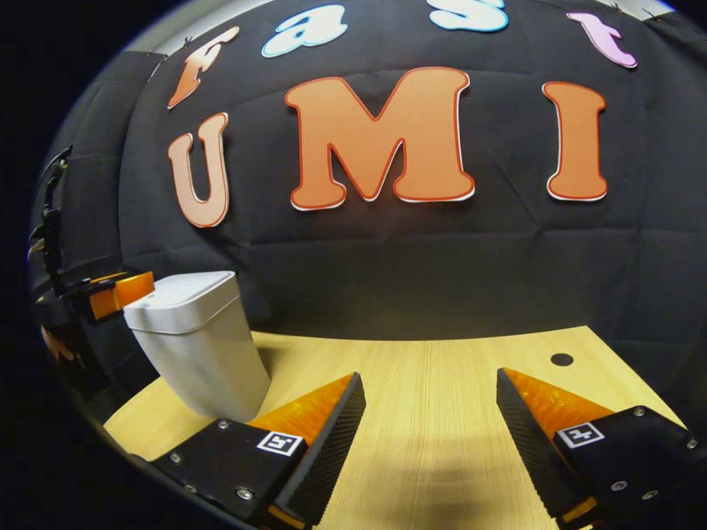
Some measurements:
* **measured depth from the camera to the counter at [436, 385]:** 0.488 metres
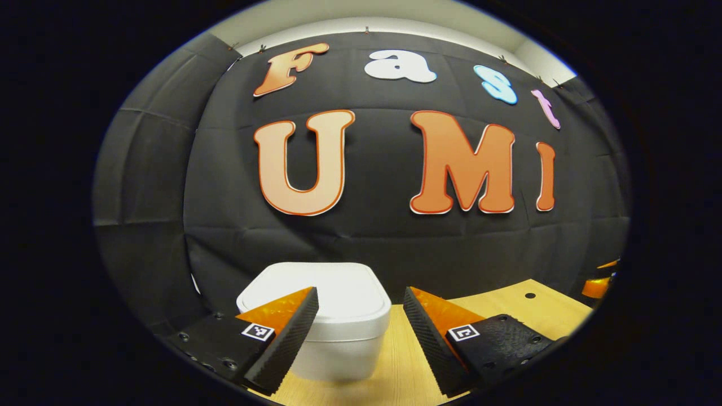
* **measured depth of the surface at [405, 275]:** 0.510 metres
